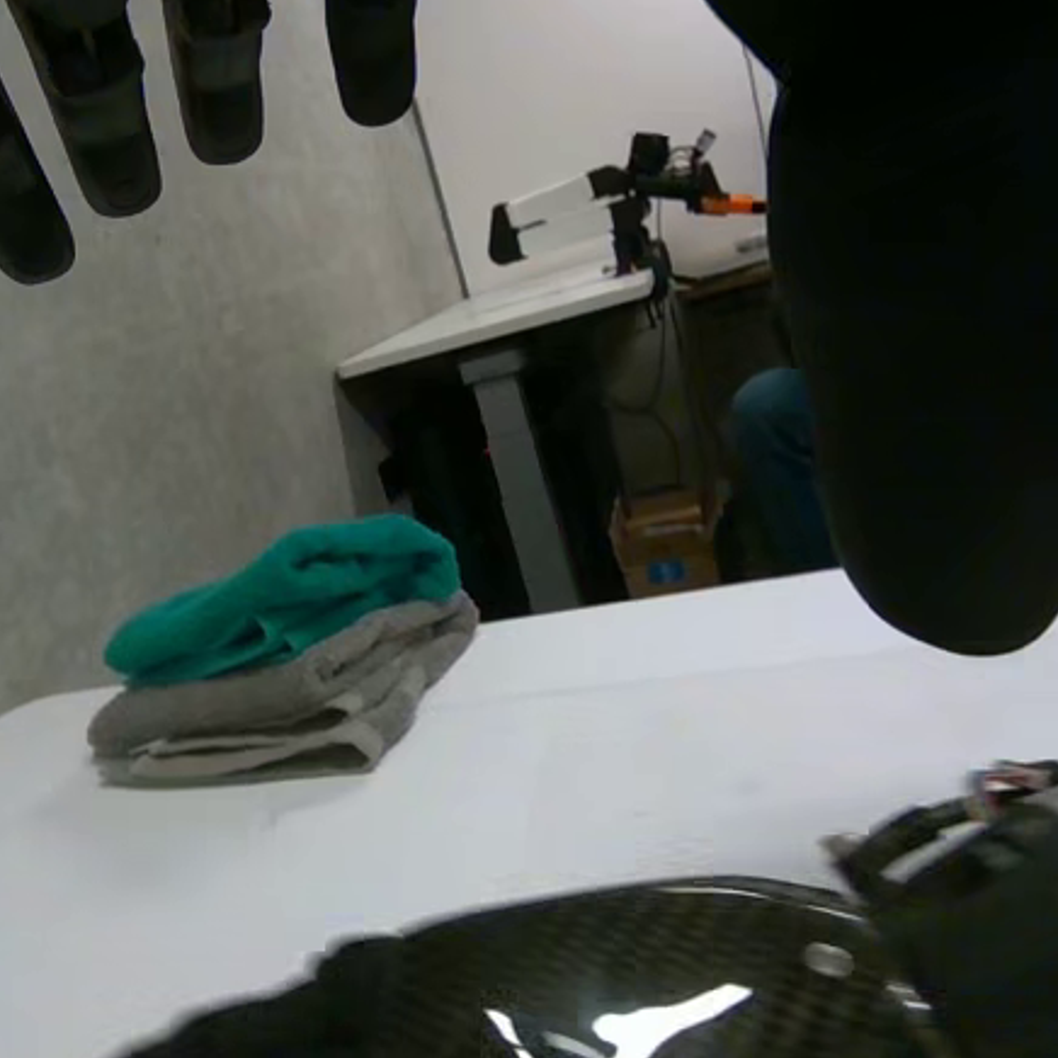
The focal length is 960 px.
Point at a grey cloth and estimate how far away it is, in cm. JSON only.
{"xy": [331, 709], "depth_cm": 57.6}
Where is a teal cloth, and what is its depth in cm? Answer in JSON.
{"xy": [323, 576], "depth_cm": 59.1}
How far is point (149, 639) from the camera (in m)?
0.651
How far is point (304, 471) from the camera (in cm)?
157.8
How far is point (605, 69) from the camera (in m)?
2.359
